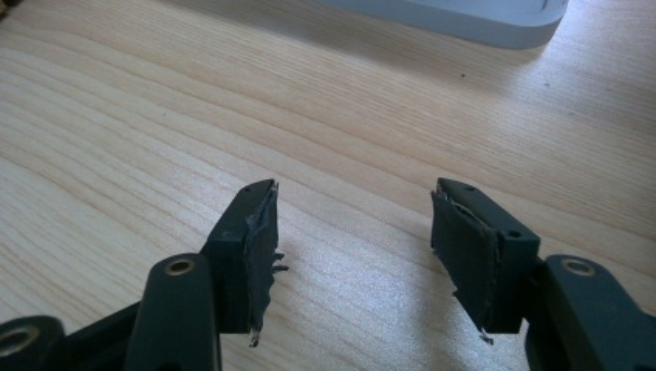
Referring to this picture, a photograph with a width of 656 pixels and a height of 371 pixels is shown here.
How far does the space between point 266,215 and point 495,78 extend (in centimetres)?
13.0

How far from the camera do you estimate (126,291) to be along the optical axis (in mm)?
110

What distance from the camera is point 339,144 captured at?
0.453 ft

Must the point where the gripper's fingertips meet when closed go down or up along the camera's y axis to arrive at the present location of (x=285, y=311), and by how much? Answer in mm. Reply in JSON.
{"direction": "down", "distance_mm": 33}

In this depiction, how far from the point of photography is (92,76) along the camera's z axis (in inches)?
6.63

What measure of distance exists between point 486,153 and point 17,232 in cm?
18.0

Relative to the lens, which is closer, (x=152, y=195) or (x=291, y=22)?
(x=152, y=195)

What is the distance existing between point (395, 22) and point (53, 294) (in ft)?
0.622

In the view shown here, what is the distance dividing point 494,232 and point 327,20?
15.6 centimetres

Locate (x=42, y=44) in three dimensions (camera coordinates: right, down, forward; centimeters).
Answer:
(-15.8, -7.8, 18.5)

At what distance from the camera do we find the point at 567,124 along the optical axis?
5.41 inches

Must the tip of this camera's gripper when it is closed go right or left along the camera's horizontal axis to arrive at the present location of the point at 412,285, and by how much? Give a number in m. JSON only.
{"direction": "right", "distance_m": 0.018}

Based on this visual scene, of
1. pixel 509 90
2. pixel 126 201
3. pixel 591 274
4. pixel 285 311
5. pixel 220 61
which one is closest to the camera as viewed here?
pixel 591 274

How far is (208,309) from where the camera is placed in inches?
2.11

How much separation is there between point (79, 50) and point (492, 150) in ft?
0.701

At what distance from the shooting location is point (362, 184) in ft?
0.418

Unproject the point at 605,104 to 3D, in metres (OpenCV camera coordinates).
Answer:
(0.119, -0.034, 0.142)

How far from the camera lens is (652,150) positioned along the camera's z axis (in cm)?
12.9

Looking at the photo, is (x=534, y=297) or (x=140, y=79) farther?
(x=140, y=79)

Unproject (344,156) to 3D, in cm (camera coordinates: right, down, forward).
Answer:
(0.7, -1.1, 13.4)

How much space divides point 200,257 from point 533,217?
11.0 cm

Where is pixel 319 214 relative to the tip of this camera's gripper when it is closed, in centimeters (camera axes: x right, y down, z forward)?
(-1.2, 0.4, 1.0)

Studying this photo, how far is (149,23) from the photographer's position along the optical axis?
7.51 inches

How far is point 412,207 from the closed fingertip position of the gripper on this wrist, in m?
0.024

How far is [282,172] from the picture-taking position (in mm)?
132

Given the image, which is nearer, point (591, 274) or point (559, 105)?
point (591, 274)

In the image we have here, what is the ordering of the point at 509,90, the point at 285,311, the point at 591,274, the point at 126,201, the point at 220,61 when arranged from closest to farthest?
the point at 591,274 < the point at 285,311 < the point at 126,201 < the point at 509,90 < the point at 220,61
